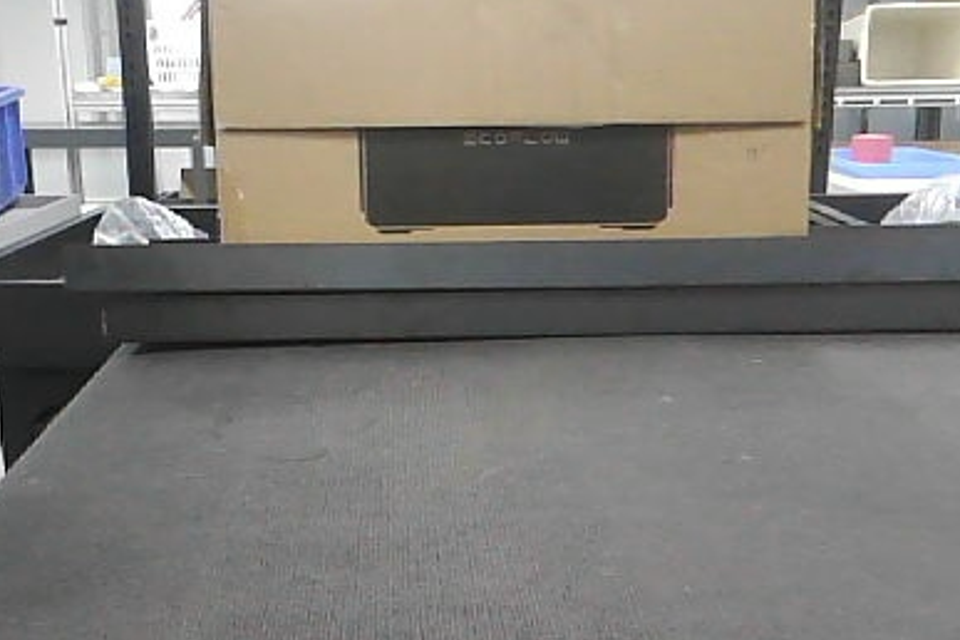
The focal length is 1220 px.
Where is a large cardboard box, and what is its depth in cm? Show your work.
Position in the image: (532, 93)
Opposite edges: (215, 101), (813, 91)
Size in pixels = sqrt((813 - 215)^2 + (101 - 91)^2) = 598 px
True size ≈ 46.4 cm
Depth = focal length * true size / size in pixels = 1220 * 46.4 / 598 = 94.7 cm
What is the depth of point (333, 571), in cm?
54.5
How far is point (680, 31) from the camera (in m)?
0.945
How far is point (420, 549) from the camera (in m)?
0.567
